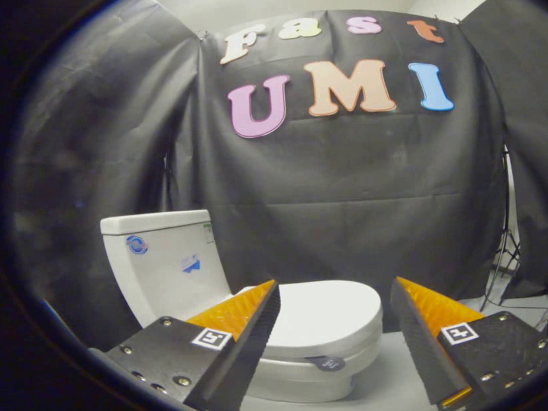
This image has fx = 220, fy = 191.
### how far apart the black cloth wall at (337, 193) and the white rectangular tank at (168, 262)
Measure in mm.
604

### In terms of depth, which comes first from the camera: the spot at pixel (200, 131) or the black cloth wall at (337, 193)?
black cloth wall at (337, 193)

### I want to know how far the spot at pixel (408, 143) is from the spot at pixel (200, 131). Measure in mm.
881

